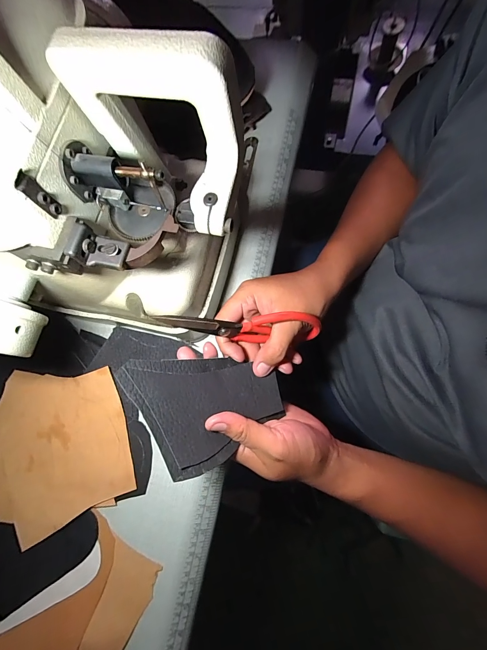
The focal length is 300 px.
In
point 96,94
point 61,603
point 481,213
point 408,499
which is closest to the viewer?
point 96,94

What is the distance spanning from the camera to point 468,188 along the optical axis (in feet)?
0.803

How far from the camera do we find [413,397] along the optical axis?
32.3cm

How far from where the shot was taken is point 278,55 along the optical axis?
0.496m

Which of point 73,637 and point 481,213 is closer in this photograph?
point 481,213

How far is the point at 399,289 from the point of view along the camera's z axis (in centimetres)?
33.5

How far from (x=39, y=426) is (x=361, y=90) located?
1.577 m

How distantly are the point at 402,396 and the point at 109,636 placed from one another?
40.7 centimetres

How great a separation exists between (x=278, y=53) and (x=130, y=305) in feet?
1.614

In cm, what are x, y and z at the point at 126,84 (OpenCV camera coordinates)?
(-6.8, -13.9, 17.5)

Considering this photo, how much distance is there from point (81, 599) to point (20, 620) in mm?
62

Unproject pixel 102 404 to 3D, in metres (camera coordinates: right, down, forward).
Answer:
(-0.175, 0.099, 0.377)

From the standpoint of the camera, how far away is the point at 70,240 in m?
0.208

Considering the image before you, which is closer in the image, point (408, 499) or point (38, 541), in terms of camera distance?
point (408, 499)

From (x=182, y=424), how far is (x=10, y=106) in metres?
0.242

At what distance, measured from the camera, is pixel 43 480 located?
0.359m

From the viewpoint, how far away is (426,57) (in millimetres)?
632

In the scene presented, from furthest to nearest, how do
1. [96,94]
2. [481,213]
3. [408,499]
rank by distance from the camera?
[408,499] → [481,213] → [96,94]

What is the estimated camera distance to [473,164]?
0.792ft

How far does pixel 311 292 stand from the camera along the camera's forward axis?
1.050ft

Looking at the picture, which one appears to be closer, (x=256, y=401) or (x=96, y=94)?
(x=96, y=94)

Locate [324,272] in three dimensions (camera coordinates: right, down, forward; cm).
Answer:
(9.0, -5.8, 33.7)

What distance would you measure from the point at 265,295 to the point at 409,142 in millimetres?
273
